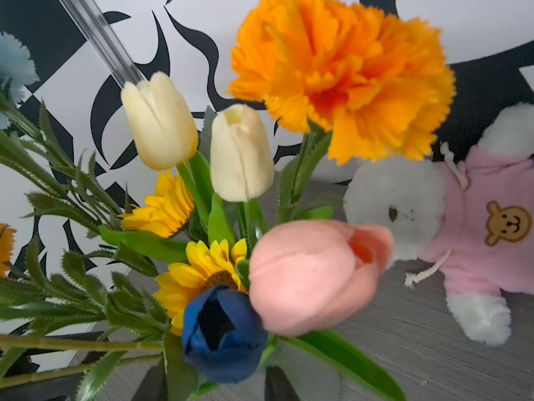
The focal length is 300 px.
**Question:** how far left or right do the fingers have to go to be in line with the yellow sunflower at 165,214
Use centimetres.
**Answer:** left by 4.0 centimetres

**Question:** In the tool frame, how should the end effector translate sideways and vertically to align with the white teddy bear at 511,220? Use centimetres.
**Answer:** right by 26.1 centimetres; down by 4.5 centimetres

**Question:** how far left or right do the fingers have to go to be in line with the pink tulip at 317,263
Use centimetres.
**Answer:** right by 2.4 centimetres

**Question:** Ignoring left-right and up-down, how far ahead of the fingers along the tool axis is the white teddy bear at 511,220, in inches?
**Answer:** approximately 7.2 inches

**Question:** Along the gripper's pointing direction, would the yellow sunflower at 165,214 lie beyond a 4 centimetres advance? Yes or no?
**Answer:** yes

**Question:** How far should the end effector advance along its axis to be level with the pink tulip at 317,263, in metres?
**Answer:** approximately 0.005 metres

